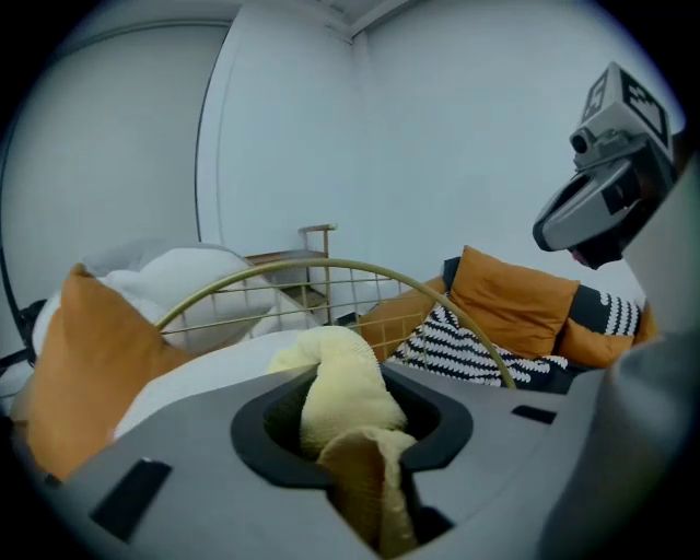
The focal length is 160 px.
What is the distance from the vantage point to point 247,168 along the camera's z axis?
69.4 cm

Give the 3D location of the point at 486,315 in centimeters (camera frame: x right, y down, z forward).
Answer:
(56.2, 14.5, 56.1)

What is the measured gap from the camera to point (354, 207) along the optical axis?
1.215 m

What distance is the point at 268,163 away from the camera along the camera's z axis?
75.4 cm

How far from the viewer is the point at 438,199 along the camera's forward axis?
85.6cm

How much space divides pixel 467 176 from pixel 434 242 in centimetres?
42.5

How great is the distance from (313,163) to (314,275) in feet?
2.426

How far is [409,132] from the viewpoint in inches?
32.73

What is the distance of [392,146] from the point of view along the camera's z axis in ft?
3.098

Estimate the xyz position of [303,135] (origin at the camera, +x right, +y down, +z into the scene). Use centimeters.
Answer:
(-29.0, -91.3, 81.6)

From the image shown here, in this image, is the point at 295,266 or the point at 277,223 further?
the point at 277,223

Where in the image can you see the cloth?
[335,376]

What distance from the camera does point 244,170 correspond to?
0.687m

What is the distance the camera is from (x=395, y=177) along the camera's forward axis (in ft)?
3.307

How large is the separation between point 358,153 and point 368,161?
4.32 inches

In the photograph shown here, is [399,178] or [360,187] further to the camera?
[360,187]

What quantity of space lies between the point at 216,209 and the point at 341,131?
99.8cm

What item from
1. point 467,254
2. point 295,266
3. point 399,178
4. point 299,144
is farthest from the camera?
point 399,178
